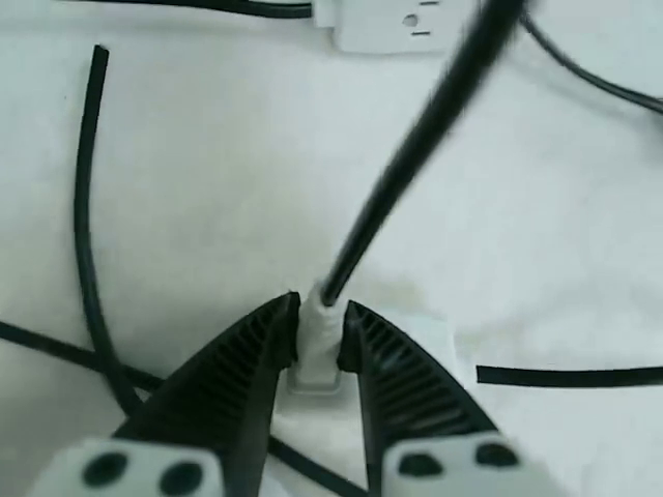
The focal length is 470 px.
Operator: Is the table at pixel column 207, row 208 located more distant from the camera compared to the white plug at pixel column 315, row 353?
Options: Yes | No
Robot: Yes
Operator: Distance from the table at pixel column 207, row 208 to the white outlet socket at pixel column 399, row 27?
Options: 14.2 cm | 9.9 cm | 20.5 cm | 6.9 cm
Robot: 9.9 cm
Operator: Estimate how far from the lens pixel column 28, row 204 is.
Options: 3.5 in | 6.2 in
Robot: 6.2 in
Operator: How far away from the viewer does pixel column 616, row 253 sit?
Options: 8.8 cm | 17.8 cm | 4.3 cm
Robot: 17.8 cm
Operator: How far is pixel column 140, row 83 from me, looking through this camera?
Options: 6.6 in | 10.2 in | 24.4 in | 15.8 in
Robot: 6.6 in
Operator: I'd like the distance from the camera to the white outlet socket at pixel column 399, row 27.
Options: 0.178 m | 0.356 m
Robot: 0.178 m
